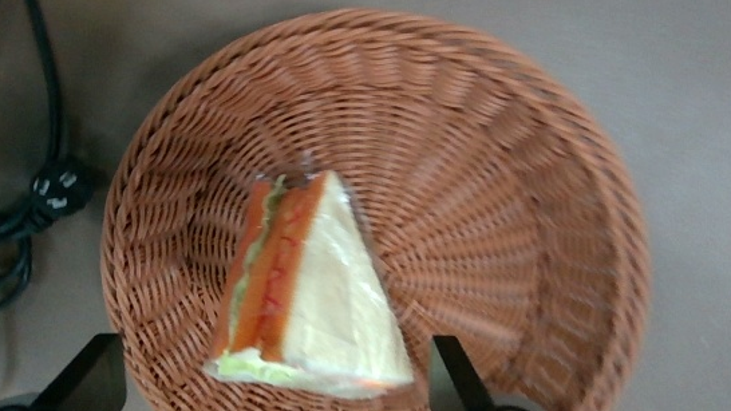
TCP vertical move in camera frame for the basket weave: Up.
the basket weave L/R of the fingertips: Right.
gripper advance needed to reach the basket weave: 14 cm.
